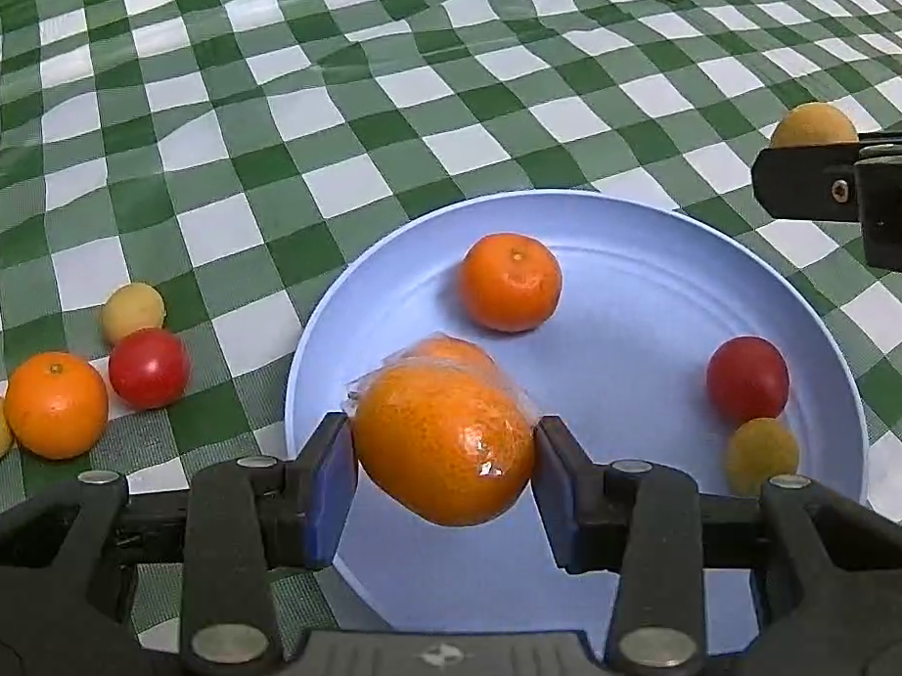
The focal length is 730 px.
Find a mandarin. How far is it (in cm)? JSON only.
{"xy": [513, 281], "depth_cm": 25.6}
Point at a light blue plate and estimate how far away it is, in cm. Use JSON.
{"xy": [811, 328], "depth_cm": 24.9}
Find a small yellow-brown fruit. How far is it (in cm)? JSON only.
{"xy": [762, 455], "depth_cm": 21.4}
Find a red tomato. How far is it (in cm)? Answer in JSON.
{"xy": [747, 379], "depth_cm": 23.4}
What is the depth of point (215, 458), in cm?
23.2
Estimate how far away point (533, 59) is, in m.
0.399
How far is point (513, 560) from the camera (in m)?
0.209
